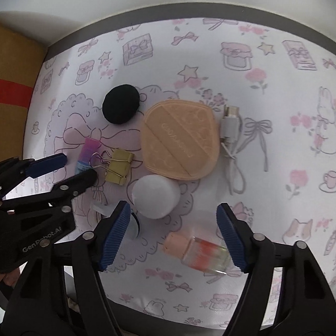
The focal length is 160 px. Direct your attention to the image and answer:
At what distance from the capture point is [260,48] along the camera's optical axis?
10.7 centimetres

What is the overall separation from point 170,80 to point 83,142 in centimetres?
11.8

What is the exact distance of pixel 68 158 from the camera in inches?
6.89

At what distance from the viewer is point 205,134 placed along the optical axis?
0.371 feet

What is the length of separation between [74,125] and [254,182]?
0.676ft

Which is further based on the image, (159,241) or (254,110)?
(159,241)

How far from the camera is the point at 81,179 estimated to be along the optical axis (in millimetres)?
137

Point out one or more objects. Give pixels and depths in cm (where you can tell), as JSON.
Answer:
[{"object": "white round puff", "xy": [156, 195], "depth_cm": 11.8}, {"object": "small glass bottle", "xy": [198, 252]}]

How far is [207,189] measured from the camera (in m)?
0.13

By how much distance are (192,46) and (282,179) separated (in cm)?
15.4

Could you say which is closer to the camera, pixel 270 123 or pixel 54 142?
pixel 270 123

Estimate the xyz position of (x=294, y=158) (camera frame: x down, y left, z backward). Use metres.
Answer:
(-0.007, -0.112, -0.109)

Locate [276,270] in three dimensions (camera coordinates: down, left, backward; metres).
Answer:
(0.112, -0.115, -0.114)

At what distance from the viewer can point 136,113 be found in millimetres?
146

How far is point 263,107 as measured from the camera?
0.11 metres

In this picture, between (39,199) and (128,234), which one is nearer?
(39,199)

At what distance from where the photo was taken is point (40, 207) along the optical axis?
87 millimetres

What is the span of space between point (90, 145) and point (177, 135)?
100 millimetres
